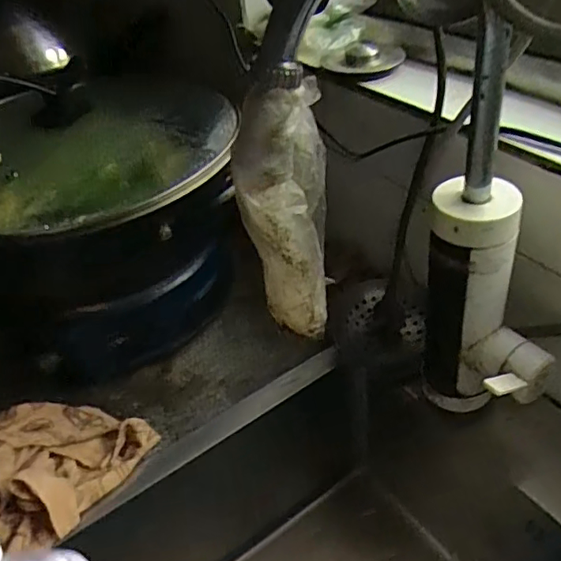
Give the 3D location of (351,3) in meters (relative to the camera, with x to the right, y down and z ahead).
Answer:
(0.083, -0.327, 0.652)

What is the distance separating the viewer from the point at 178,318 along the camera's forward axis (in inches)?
22.50

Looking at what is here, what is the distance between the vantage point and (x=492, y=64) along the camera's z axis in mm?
311

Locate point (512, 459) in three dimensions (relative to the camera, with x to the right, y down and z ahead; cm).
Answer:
(22.0, 17.0, 52.4)

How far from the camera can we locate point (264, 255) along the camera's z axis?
1.023 ft

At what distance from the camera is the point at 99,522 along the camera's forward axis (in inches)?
17.89

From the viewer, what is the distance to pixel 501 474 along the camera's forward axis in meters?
0.533

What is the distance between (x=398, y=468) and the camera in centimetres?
59.2

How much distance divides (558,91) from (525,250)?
140mm

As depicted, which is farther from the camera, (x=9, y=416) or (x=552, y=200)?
(x=9, y=416)

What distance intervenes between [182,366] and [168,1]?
38.1 centimetres

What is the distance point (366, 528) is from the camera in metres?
0.607

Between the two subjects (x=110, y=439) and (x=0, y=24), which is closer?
(x=110, y=439)

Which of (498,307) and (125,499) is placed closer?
(498,307)

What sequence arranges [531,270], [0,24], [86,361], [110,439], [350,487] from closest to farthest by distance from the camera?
1. [531,270]
2. [110,439]
3. [86,361]
4. [350,487]
5. [0,24]

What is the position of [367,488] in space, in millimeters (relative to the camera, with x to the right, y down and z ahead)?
(96, 231, 613)

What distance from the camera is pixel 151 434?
506mm

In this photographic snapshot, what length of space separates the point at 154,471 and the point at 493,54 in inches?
16.09

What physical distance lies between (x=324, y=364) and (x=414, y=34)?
34.8 centimetres

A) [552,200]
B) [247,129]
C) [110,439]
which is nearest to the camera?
[247,129]

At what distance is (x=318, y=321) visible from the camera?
348mm

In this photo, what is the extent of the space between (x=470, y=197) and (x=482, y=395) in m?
0.186

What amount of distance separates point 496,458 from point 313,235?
0.352 m
